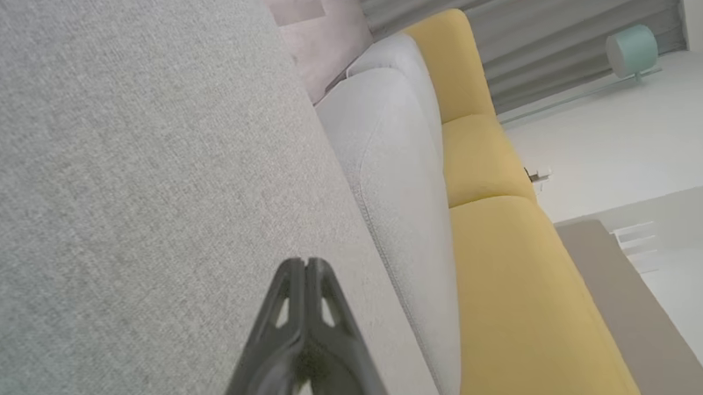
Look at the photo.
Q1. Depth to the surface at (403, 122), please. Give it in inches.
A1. 43.3 in.

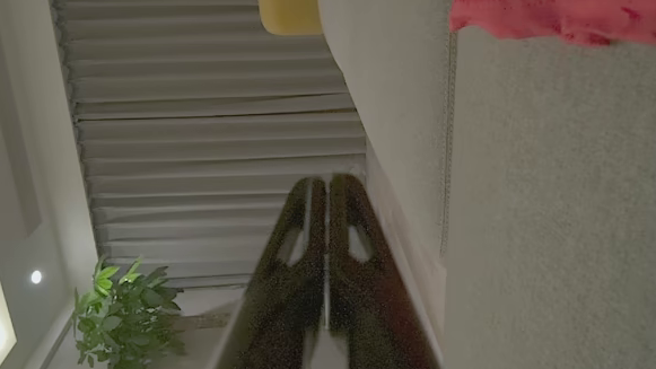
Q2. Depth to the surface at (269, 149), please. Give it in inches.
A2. 159.7 in.

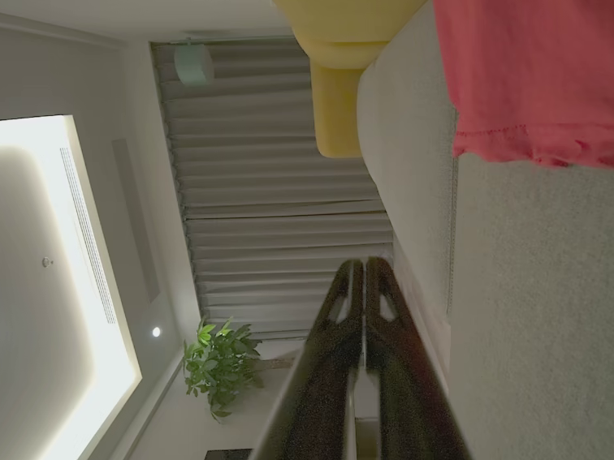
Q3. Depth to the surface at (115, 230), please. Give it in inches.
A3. 141.2 in.

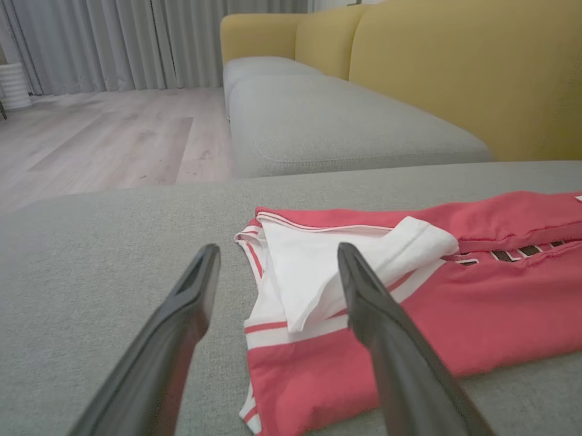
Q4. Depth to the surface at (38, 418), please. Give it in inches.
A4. 5.6 in.

